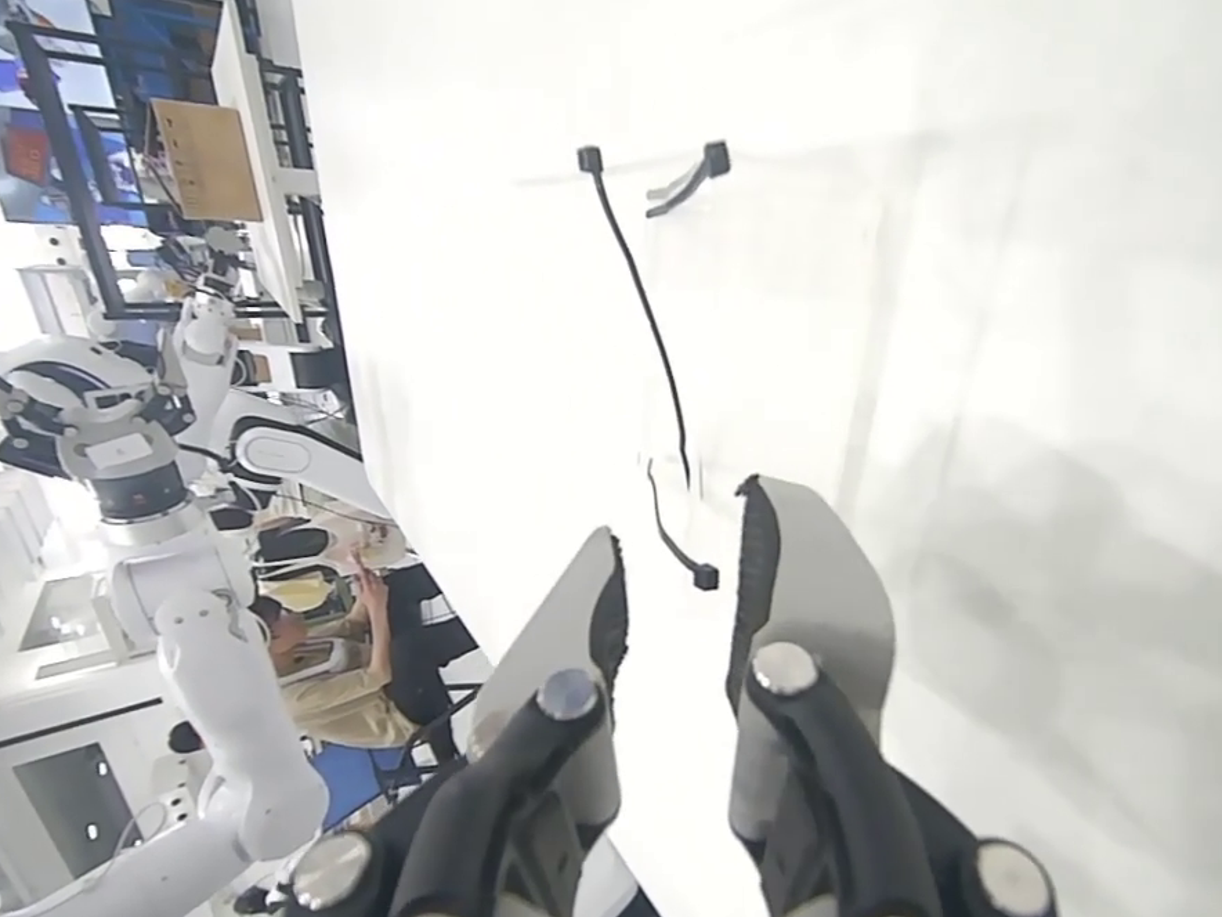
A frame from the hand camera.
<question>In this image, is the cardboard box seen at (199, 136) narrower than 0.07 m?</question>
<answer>No</answer>
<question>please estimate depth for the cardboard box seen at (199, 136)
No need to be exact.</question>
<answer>1.3 m</answer>
